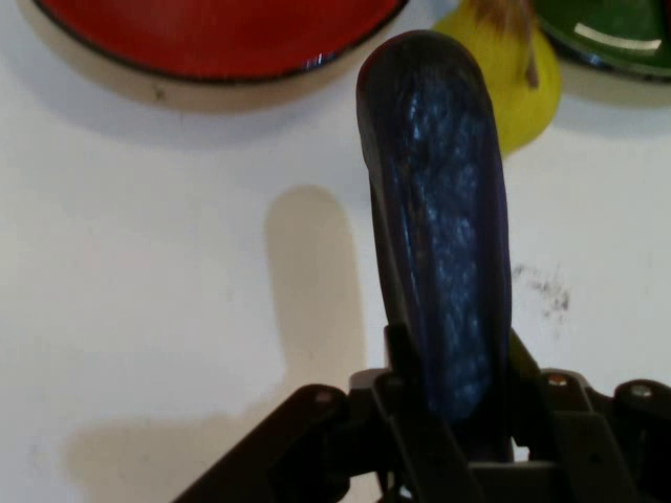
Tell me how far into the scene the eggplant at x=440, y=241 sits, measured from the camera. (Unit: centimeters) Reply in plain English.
Along the camera's viewing axis, the eggplant at x=440, y=241 is 14.9 centimeters out.
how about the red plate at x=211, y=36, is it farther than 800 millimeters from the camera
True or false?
false
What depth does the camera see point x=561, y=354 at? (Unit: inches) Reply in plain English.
Seen from the camera, point x=561, y=354 lies at a depth of 13.2 inches.
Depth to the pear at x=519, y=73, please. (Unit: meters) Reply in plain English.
The range from the camera to the pear at x=519, y=73 is 0.324 meters.
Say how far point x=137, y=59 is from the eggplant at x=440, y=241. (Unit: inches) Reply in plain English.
The segment joining point x=137, y=59 and the eggplant at x=440, y=241 has a length of 9.4 inches.
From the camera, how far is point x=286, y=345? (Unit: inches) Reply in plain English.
From where the picture was taken, point x=286, y=345 is about 13.0 inches away.
